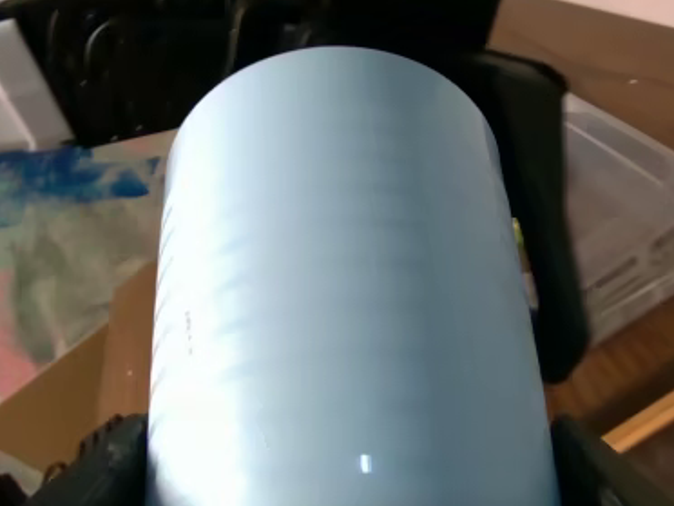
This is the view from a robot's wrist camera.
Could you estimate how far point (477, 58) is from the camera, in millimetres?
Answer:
155 millimetres
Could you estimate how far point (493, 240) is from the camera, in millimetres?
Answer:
95 millimetres
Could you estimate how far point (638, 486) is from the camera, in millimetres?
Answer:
68 millimetres
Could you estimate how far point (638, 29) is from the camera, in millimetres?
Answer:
626 millimetres
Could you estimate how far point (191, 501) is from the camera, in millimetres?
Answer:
75 millimetres
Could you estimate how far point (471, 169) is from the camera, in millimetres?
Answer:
100 millimetres
